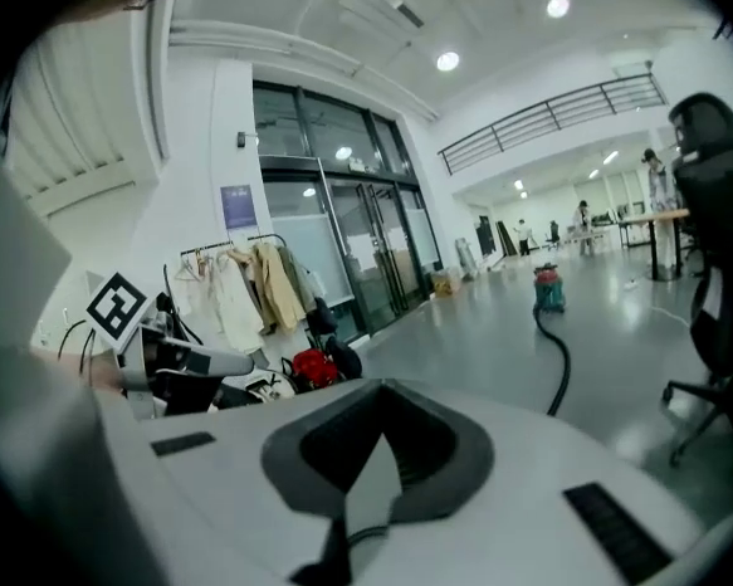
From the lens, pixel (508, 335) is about 1.55 metres away.
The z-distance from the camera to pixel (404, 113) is 3.70 metres.
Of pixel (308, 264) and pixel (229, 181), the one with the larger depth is pixel (308, 264).
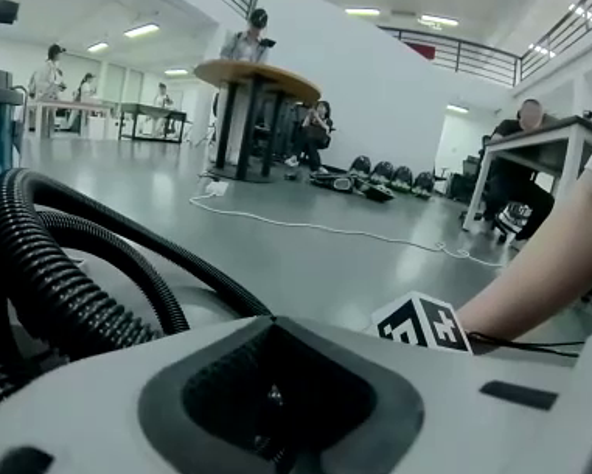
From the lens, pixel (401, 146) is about 3.66 metres away.
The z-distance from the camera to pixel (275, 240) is 0.78 metres.
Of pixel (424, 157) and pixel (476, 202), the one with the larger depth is pixel (424, 157).
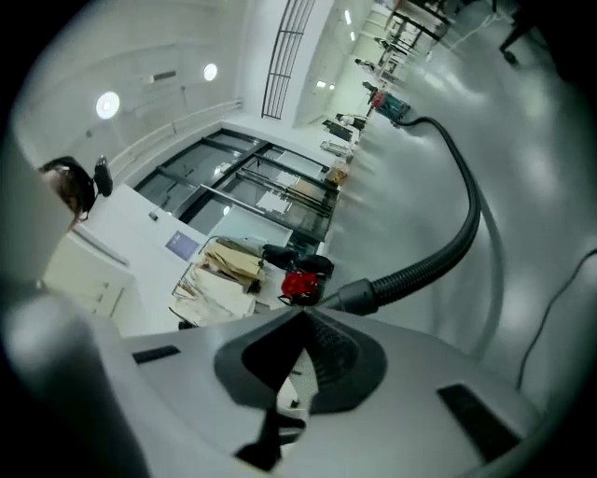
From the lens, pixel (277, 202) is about 2.85 metres away.
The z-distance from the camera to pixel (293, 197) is 3.04 metres.
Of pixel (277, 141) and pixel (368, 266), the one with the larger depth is pixel (277, 141).
